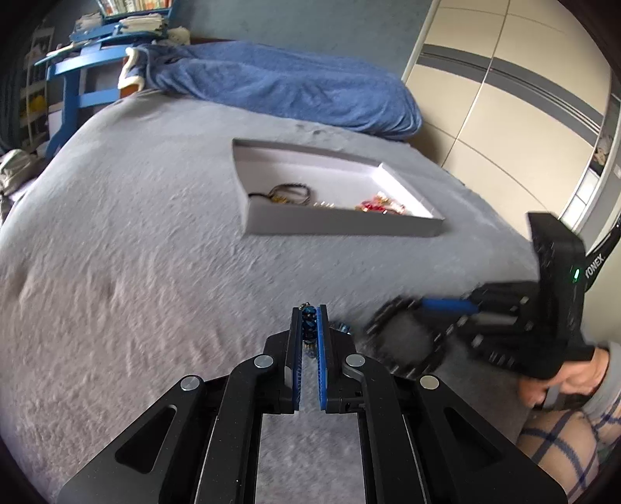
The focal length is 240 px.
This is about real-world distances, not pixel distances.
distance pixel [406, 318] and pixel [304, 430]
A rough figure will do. Around 13 centimetres.
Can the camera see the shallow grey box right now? Yep.
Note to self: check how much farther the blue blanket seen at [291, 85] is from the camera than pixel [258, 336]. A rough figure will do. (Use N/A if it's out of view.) Estimated 65 centimetres.
